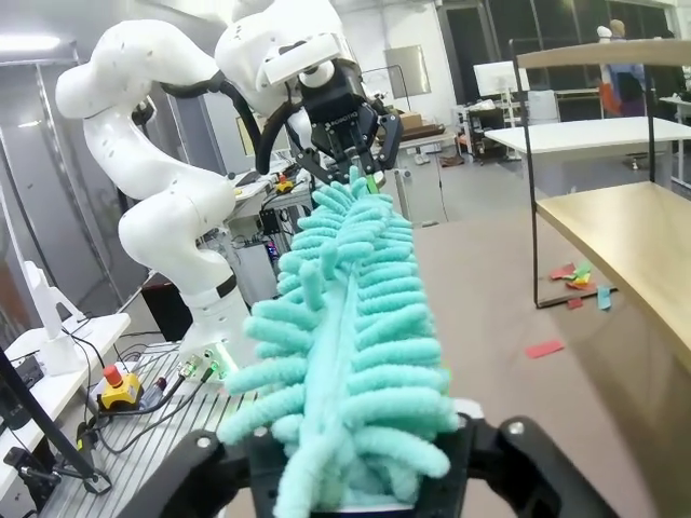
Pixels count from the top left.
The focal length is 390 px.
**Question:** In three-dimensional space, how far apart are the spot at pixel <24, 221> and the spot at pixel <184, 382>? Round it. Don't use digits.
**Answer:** One hundred twelve inches

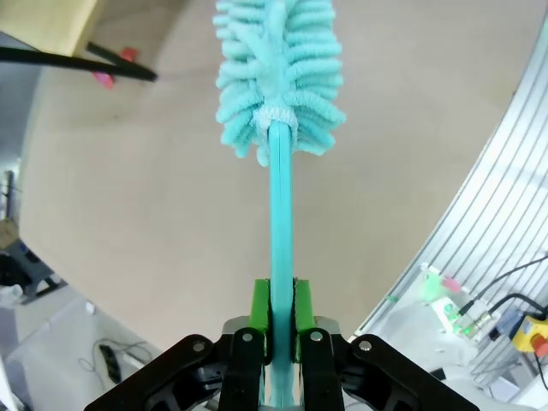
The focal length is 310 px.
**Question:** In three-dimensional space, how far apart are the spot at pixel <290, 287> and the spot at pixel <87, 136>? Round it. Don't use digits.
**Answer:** Sixteen inches

